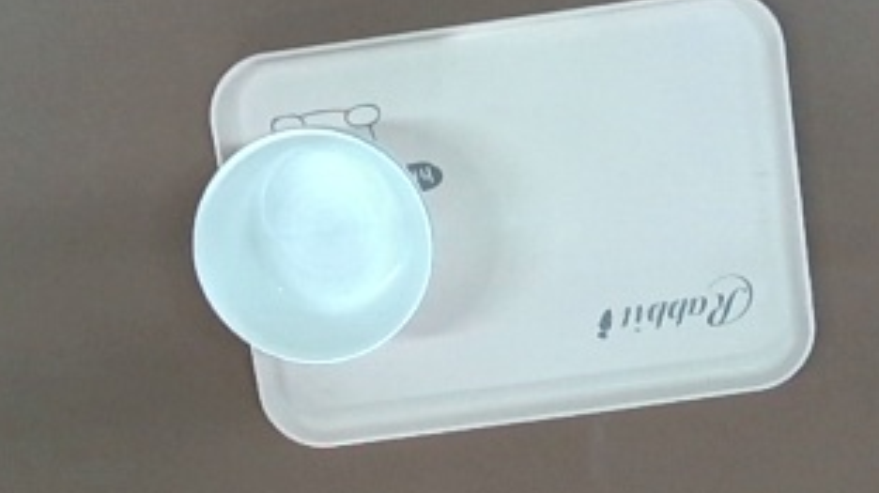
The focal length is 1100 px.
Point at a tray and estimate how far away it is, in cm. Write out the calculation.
Pixel: (607, 195)
Opposite edges: (489, 24), (546, 417)
Size in the image = sqrt((546 - 489)^2 + (417 - 24)^2) = 397 px
Actual size: about 21.8 cm
Depth = focal length * actual size / size in the image = 1100 * 21.8 / 397 = 60.4 cm
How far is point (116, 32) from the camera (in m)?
0.586
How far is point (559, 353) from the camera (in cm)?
59.9
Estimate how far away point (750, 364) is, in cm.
59.7
